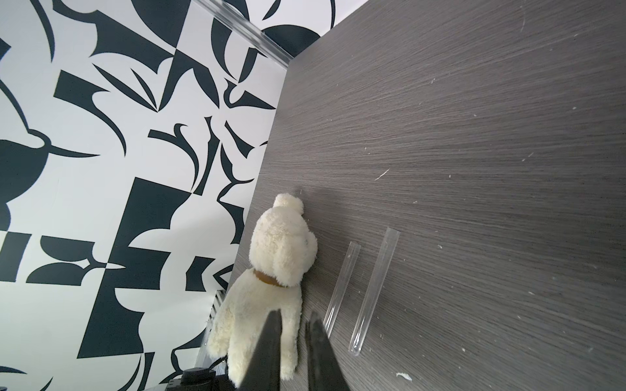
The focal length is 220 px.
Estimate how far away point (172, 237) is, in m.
0.598
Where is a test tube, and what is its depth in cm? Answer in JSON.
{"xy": [385, 254], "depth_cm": 26.8}
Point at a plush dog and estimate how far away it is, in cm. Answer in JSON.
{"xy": [266, 289], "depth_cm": 31.7}
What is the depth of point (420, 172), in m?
0.260
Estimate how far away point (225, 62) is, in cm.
62.9
